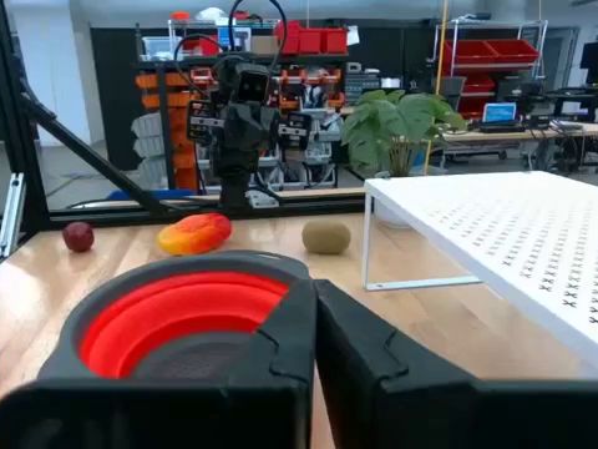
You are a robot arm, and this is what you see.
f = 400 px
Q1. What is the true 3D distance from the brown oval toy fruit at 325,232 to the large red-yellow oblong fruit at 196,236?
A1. About 19.0 centimeters, straight-line.

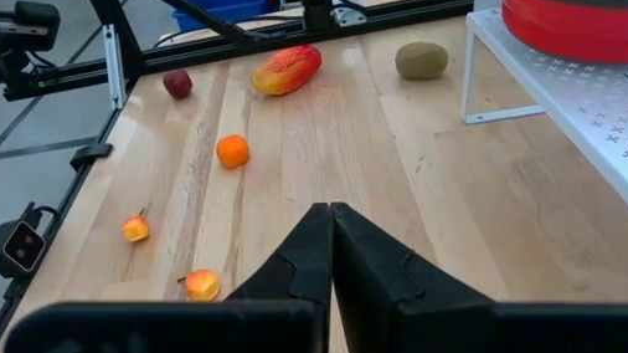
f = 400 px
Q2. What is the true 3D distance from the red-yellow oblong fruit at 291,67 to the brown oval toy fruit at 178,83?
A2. About 19.4 centimeters, straight-line.

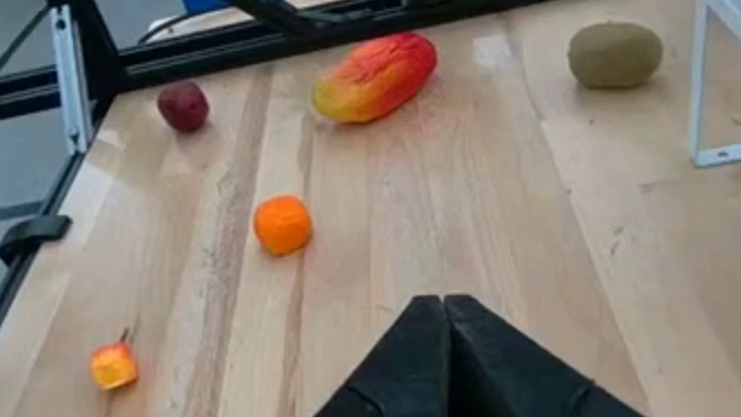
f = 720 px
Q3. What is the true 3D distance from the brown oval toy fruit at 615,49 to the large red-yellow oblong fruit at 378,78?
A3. About 19.2 centimeters, straight-line.

